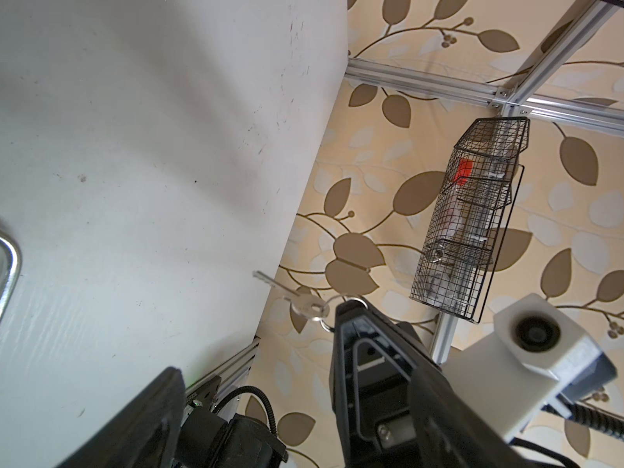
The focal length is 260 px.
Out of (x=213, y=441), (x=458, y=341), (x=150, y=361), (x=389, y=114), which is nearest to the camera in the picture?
(x=150, y=361)

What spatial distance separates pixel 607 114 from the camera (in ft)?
2.002

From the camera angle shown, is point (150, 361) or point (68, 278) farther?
point (150, 361)

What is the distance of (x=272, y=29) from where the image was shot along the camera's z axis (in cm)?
30.1

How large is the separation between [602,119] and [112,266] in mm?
938

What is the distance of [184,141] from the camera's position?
222 mm

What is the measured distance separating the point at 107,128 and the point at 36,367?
0.496 feet

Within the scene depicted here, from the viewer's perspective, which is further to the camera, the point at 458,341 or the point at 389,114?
the point at 389,114

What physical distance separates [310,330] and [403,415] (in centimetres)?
54.3

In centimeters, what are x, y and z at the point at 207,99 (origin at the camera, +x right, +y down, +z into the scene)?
(-9.7, -11.6, 23.4)

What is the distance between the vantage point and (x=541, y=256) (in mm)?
613

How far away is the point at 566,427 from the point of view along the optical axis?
567mm

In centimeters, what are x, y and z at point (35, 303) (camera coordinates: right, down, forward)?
(-16.7, 3.9, 14.7)

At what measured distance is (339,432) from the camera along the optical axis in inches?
5.28

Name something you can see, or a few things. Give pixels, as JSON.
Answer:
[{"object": "key", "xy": [289, 295]}]

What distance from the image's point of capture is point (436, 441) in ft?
0.264

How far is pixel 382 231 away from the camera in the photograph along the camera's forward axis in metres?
0.671

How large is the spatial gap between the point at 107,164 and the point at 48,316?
3.87 inches
